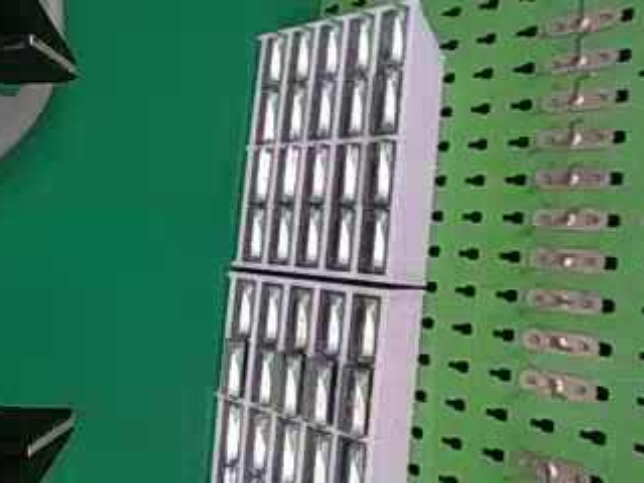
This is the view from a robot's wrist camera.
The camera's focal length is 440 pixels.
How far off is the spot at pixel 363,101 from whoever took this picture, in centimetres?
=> The depth is 52.0 centimeters.
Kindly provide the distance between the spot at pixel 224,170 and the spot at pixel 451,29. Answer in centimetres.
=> That's roughly 38.7 centimeters.
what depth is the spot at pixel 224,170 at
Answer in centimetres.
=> 56.4 centimeters.
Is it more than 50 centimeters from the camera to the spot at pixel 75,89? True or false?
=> False
